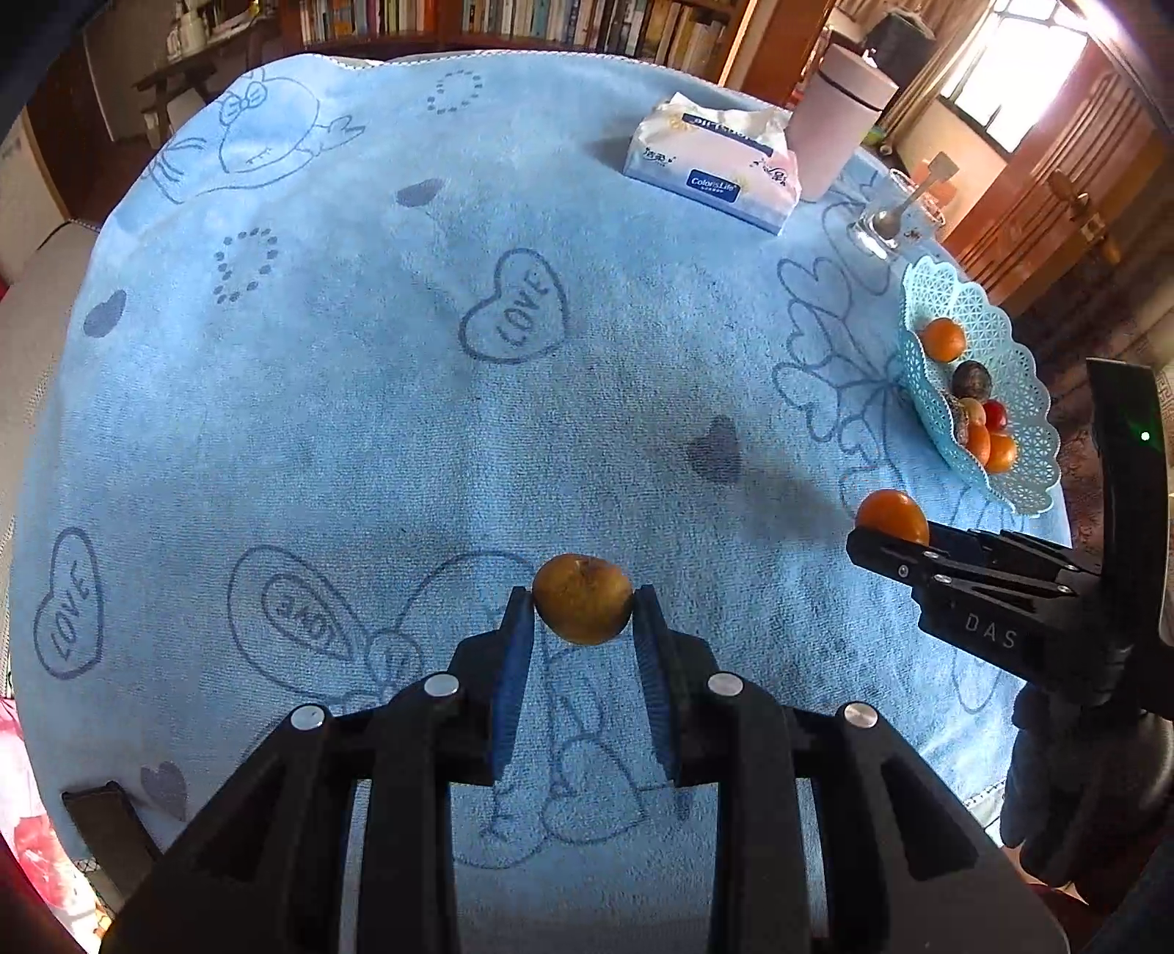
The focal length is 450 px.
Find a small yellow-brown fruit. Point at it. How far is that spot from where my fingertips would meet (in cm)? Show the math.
Where the fingertips would meet: pixel (582, 602), depth ≈ 13.1 cm
Small yellow-brown fruit: pixel (580, 594), depth ≈ 12.0 cm
Forward = object depth − fingertip depth = 12.0 − 13.1 = -1.1 cm
Right of the fingertips ≈ 0.0 cm
Down from the fingertips ≈ -0.5 cm
Straight-line distance = √(forward² + right² + down²) = √((-1.1)² + 0.0² + (-0.5)²) = 1.2 cm
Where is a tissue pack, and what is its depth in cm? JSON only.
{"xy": [731, 160], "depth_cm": 24.5}
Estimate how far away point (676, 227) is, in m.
0.266
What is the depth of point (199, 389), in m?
0.175
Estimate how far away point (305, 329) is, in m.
0.199
